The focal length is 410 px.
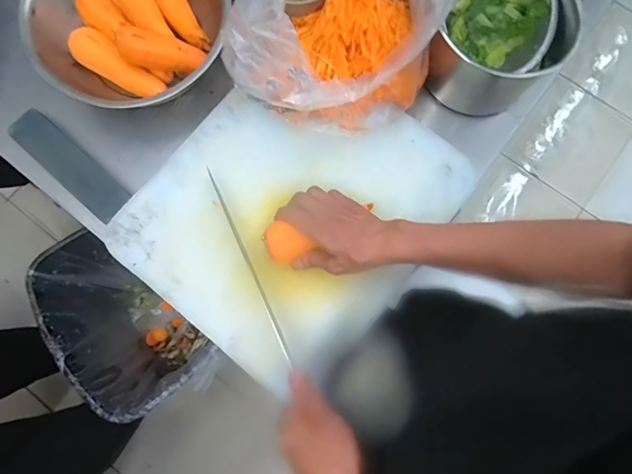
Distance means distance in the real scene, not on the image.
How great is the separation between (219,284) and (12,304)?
115.7cm

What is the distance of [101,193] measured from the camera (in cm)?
54.4

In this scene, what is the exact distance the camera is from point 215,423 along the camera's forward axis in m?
1.351

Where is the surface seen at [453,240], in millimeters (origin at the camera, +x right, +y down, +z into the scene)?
(139, 4, 413)

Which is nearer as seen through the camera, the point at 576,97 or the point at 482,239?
the point at 482,239

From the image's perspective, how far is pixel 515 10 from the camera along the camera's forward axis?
1.690 feet

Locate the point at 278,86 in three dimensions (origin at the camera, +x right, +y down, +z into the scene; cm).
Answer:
(-4.3, -17.4, 47.0)

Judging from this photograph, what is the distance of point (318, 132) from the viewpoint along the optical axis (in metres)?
0.549

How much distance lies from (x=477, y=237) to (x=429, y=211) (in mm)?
154

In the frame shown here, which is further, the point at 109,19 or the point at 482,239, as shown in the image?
the point at 109,19

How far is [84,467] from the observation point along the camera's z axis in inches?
44.12

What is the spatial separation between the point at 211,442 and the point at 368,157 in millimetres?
1170

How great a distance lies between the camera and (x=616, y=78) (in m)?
1.430

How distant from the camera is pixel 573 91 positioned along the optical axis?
55.86 inches

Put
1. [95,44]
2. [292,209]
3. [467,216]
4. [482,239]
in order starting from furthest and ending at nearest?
[467,216] > [95,44] > [292,209] > [482,239]

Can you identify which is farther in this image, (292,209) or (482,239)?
(292,209)

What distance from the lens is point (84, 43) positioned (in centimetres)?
54.8

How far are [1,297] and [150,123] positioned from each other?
109.9cm

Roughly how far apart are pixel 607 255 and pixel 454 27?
346mm

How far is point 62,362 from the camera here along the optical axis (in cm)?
81.6

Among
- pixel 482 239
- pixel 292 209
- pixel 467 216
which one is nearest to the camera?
pixel 482 239

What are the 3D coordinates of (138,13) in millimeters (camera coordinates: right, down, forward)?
(-243, -307, 558)

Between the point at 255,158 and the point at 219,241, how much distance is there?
0.123m
